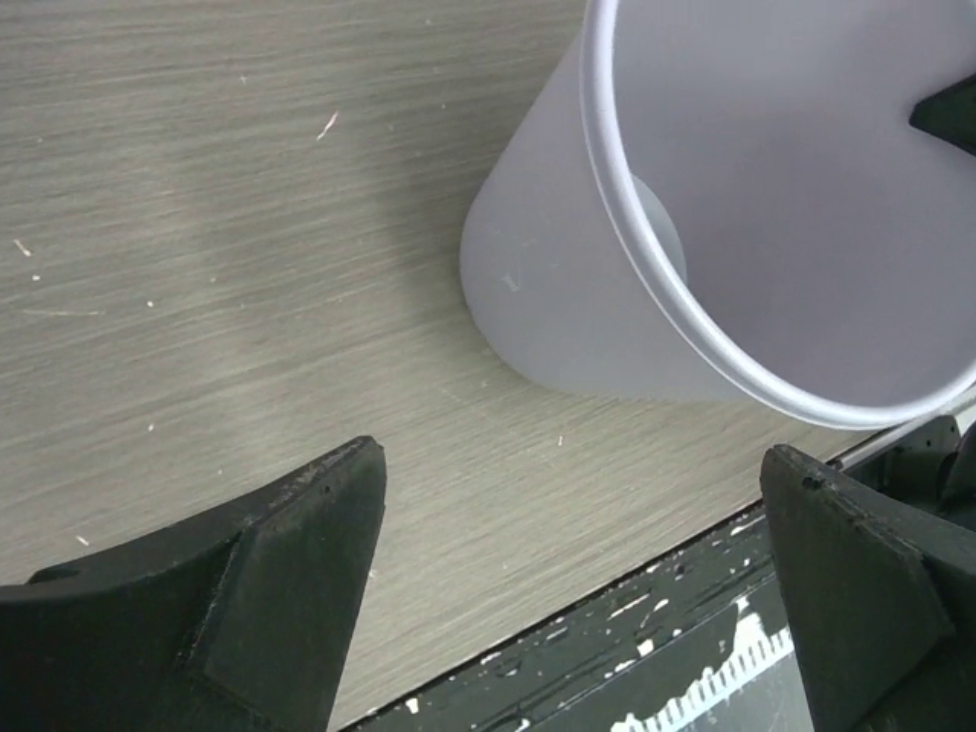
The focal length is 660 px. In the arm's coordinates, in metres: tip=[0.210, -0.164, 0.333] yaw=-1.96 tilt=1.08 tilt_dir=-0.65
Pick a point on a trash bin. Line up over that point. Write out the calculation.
Trash bin: at (737, 243)
Where the gripper would land: (369, 460)
Offset right in the image ≈ 0.227 m
Offset up in the image ≈ 0.152 m
Image right, in the arm's axes = (cos(yaw), sin(yaw)) = (cos(-1.96), sin(-1.96)) = (-0.379, -0.925)
Image up, in the arm's axes = (-sin(yaw), cos(yaw)) = (0.925, -0.379)
Move = offset right × image right + offset up × image up = 0.227 × (-0.379, -0.925) + 0.152 × (0.925, -0.379) = (0.055, -0.268) m
Goal = tip + move = (0.210, -0.164) + (0.055, -0.268) = (0.265, -0.432) m
Distance to move = √(0.055² + (-0.268)²) = 0.274 m
Already lined up (within 0.02 m)? 0.274 ≥ 0.02, so no
